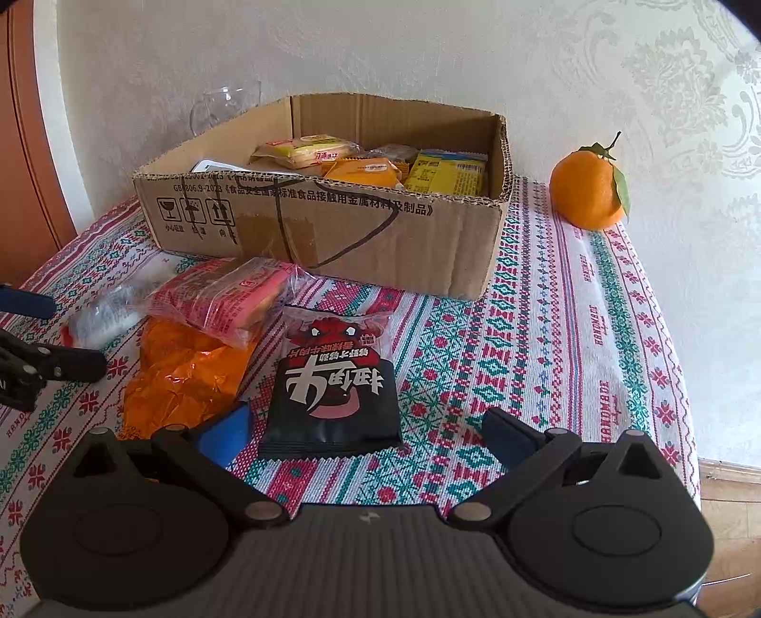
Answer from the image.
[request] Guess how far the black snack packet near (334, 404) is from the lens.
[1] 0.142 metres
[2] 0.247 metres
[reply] 1
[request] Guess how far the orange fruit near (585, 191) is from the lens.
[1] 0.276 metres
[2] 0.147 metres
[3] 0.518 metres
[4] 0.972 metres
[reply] 1
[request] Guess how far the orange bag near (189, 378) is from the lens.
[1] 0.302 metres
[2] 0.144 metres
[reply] 2
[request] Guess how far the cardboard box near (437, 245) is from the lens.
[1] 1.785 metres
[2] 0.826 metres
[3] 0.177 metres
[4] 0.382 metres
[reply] 3
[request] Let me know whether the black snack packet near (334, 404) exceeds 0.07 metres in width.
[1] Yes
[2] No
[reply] 2
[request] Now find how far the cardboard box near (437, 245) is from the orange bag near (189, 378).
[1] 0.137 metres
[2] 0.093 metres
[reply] 1
